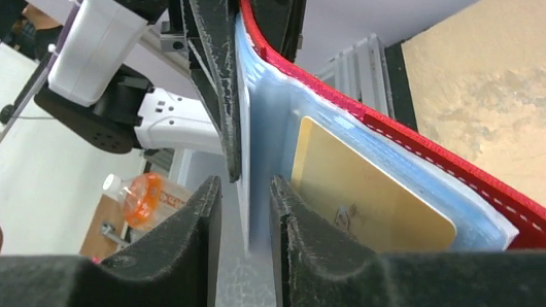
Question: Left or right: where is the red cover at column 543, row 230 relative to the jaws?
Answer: right

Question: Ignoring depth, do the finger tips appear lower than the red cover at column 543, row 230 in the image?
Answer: no

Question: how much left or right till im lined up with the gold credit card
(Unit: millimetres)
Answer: right: 30

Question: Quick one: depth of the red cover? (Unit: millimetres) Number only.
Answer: 95

